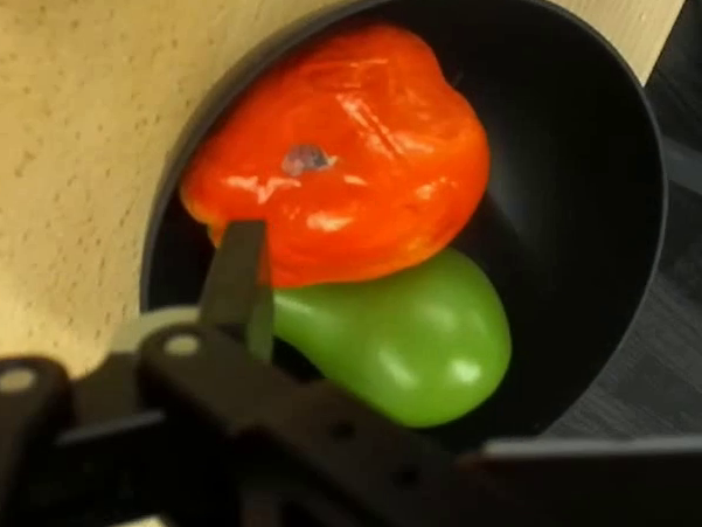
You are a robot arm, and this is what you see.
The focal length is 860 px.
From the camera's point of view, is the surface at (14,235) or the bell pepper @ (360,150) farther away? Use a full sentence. Between the bell pepper @ (360,150) and the surface at (14,235), the more distant from the lens is the surface at (14,235).
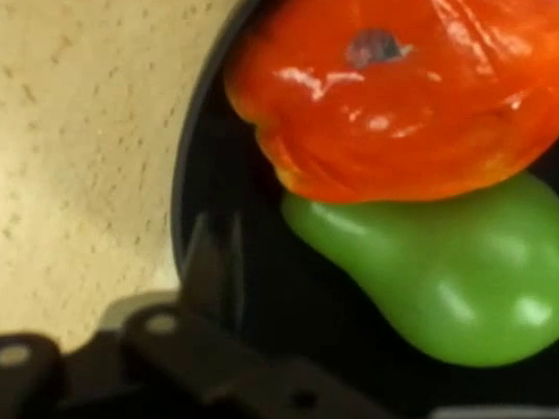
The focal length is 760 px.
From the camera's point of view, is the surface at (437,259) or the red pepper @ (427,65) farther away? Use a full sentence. Between the red pepper @ (427,65) and the surface at (437,259), the more distant from the lens is the surface at (437,259).
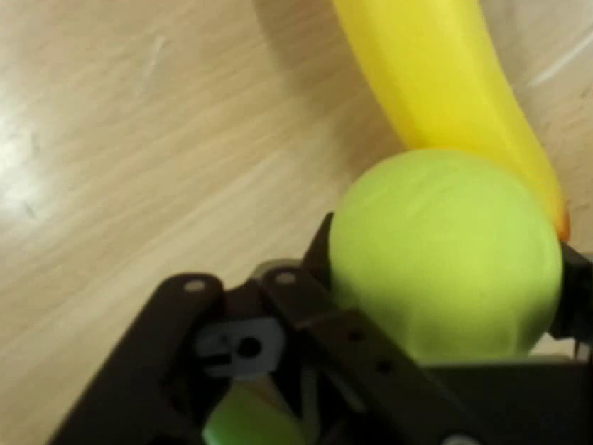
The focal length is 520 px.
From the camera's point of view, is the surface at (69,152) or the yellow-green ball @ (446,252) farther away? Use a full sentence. Between the yellow-green ball @ (446,252) and the surface at (69,152), the more distant from the lens is the surface at (69,152).
